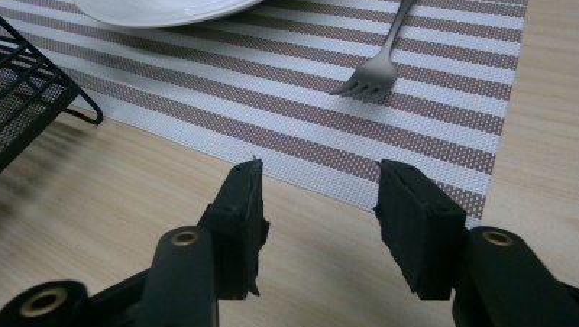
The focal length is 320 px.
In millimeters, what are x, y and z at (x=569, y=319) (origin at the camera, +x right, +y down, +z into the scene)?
(43, 24, 47)

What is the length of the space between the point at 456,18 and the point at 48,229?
26.3cm

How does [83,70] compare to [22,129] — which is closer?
[22,129]

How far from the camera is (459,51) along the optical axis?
17.9cm

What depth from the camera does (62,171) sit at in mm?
183

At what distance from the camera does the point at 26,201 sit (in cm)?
17.6

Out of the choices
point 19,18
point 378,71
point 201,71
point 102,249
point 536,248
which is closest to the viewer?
point 536,248

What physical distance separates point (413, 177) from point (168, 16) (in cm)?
17.3

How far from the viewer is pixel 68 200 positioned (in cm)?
17.1

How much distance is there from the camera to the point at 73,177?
0.18m

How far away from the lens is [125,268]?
14.5cm

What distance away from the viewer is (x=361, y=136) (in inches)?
6.30

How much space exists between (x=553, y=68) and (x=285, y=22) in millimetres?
160

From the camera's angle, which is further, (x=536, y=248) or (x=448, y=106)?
(x=448, y=106)

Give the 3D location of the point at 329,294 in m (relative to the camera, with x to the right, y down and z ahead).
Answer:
(0.016, 0.052, 0.125)

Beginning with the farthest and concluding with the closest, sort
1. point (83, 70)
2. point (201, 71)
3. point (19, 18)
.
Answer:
1. point (19, 18)
2. point (83, 70)
3. point (201, 71)

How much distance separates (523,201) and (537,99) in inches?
2.35

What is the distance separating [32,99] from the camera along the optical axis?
0.513 ft

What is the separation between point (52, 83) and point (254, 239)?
5.99 inches

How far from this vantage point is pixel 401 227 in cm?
8.2

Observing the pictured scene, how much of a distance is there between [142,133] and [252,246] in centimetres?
14.0

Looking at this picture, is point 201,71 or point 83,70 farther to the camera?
point 83,70

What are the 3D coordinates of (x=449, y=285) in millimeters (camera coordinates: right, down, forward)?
(37, 29, 73)
